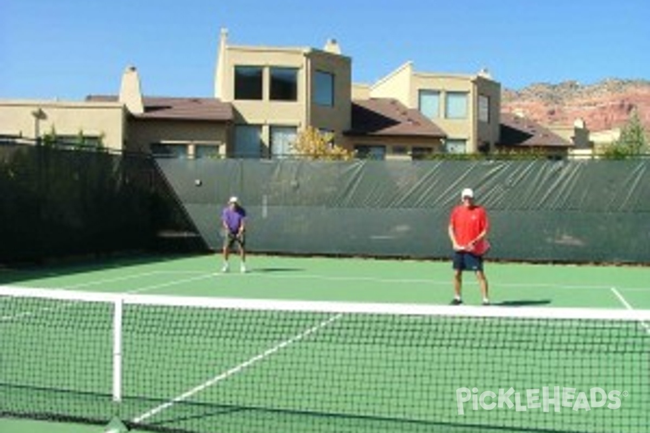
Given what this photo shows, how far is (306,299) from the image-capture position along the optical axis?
42.1 feet

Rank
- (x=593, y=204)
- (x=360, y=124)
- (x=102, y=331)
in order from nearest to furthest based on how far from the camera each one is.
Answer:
1. (x=102, y=331)
2. (x=593, y=204)
3. (x=360, y=124)

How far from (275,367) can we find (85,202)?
12442 mm

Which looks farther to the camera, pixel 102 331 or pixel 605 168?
pixel 605 168

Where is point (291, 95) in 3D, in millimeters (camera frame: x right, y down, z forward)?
(-1273, -4554, 34500)

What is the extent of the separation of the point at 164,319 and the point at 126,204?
11.1 metres

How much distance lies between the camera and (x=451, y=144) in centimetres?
4338

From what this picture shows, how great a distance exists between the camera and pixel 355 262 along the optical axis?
19578 millimetres

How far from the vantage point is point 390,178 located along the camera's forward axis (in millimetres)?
20297

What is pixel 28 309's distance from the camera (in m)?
10.9

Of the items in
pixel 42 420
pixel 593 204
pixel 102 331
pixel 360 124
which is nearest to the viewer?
pixel 42 420

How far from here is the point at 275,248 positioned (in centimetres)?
2088

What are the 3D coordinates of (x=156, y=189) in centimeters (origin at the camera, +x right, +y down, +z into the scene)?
(-402, -65, 2183)

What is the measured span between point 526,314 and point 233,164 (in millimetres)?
16199

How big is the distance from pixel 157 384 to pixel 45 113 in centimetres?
2606

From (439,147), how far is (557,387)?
33.4 m

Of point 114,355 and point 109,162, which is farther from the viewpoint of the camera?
point 109,162

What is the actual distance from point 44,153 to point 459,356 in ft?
39.1

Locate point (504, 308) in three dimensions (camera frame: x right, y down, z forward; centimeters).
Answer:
(113, 58, 577)

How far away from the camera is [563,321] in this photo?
9844 millimetres

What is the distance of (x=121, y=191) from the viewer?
20547 millimetres

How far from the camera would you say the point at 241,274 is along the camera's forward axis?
53.9ft

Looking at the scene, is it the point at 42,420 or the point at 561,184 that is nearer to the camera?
the point at 42,420
